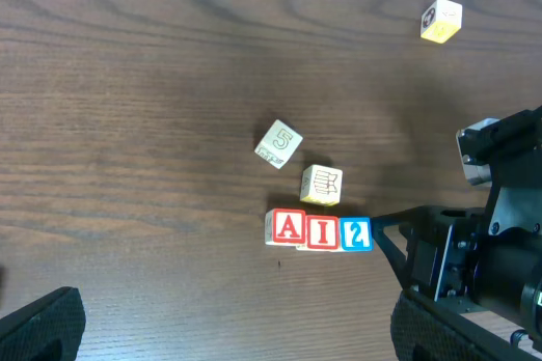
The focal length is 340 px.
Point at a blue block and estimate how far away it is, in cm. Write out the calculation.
Position in the image: (355, 224)
Edges: (356, 217), (356, 251)
Size in the image = 251 - 217 = 34 px
Actual size ~ 3.0 cm
Distance = focal length * actual size / size in the image = 340 * 3.0 / 34 = 30.0 cm
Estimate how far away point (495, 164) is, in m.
0.207
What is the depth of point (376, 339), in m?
0.315
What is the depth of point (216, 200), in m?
0.319
